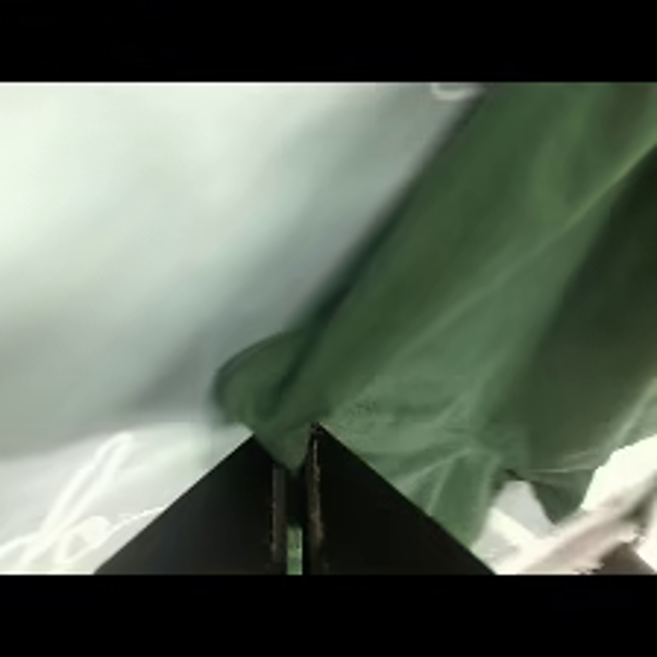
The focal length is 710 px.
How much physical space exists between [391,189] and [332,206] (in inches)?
0.64

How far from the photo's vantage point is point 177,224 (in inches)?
4.91

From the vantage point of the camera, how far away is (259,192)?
132 millimetres

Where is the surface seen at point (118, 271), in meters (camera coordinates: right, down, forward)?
(-0.033, -0.012, 0.123)

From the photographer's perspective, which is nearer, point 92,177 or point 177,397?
point 92,177

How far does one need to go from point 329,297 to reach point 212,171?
5.1 centimetres

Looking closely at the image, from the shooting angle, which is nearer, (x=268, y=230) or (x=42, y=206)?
(x=42, y=206)

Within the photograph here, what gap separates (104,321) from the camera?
0.420ft

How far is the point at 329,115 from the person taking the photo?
0.428 ft

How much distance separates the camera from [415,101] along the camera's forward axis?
142 millimetres

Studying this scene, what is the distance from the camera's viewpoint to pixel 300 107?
12.5 cm

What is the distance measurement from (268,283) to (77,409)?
4.6 centimetres

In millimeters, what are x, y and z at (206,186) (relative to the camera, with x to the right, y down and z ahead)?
(-17, -27, 123)

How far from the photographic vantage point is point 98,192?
11.1 centimetres

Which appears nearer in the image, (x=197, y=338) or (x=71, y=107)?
(x=71, y=107)

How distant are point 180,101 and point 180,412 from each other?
0.07 m

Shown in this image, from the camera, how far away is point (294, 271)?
0.496ft

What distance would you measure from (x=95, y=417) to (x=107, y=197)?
0.05 metres

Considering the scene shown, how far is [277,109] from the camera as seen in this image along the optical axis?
0.12 meters

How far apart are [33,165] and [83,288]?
0.082 ft

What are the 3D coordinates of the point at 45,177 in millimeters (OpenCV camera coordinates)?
(-39, -24, 105)
